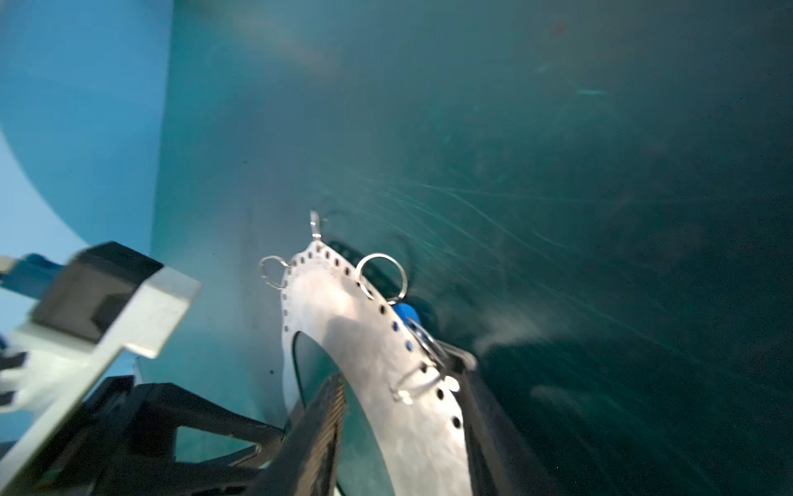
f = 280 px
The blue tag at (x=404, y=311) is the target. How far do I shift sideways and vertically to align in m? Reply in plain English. To aim the arm at the blue tag at (x=404, y=311), jog it 0.004 m to the right and 0.004 m up.
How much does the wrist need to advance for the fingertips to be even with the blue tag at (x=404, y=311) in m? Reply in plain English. Ignoring sideways offset, the blue tag at (x=404, y=311) is ahead of the fingertips along the gripper's pointing direction by 0.030 m.
